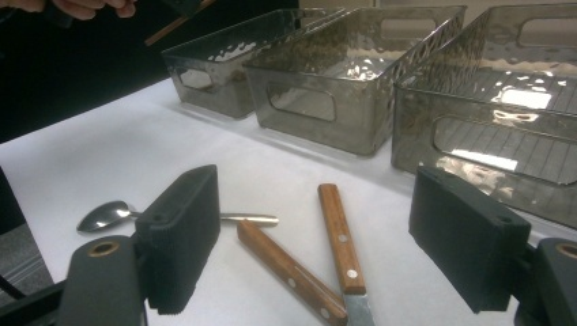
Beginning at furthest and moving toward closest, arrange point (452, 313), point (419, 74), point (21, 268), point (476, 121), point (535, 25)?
point (21, 268) > point (535, 25) > point (419, 74) > point (476, 121) > point (452, 313)

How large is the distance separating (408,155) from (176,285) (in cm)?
21.5

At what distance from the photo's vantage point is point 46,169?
0.352 m

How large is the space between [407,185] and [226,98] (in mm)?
242

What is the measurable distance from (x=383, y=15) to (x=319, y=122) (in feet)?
0.862

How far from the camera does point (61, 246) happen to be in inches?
9.64

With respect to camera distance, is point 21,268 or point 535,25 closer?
point 535,25

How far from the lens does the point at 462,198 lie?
7.5 cm

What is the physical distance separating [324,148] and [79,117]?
41.4 cm

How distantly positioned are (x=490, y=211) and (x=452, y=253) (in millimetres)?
17

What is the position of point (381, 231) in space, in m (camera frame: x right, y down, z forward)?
(0.066, 0.049, 0.209)

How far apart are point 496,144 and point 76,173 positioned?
43.3cm

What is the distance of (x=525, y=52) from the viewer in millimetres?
357

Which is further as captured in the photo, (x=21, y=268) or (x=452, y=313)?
(x=21, y=268)

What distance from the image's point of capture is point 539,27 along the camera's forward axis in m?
0.346

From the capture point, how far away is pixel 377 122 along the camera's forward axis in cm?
26.3

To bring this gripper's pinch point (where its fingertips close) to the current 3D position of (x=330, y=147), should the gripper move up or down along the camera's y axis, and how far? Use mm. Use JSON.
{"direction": "up", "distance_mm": 22}

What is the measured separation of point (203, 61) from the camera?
0.357 m

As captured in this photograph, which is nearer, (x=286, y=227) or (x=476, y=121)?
(x=476, y=121)

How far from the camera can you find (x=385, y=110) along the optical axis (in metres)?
0.268

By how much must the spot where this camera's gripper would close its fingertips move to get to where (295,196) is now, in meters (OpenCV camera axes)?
(-0.002, 0.022, 0.139)

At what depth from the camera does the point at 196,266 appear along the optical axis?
7.8 centimetres

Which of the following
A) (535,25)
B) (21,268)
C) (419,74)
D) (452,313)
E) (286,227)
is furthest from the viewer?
(21,268)

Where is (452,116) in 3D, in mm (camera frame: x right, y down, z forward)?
(111, -32, 198)

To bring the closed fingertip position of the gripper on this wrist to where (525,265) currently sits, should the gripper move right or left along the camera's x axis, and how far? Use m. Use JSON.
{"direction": "right", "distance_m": 0.043}

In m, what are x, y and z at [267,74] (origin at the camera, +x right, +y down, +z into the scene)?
(-0.021, -0.089, 0.295)

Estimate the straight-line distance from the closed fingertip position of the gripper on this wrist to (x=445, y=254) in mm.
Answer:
50
